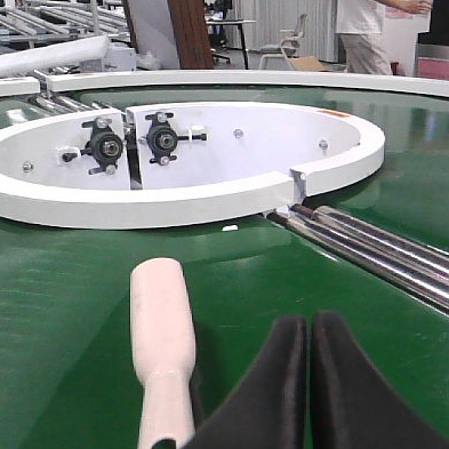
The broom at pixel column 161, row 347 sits 9.1 inches from the gripper's fingertips.
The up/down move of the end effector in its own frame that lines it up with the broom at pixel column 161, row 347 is 4.8 inches down.
